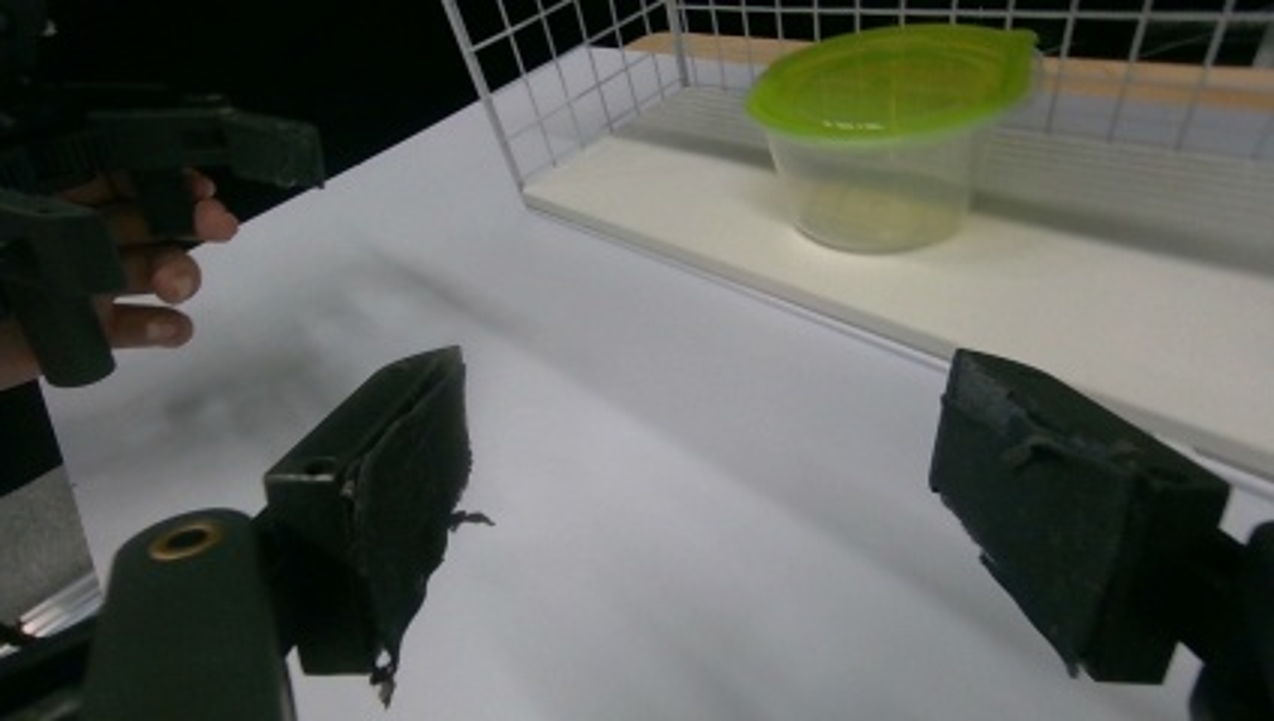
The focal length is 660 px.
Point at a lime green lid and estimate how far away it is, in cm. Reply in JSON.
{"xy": [890, 82], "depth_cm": 27.8}
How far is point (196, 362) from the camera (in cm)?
36.3
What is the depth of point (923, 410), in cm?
22.9
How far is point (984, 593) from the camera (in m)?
0.180
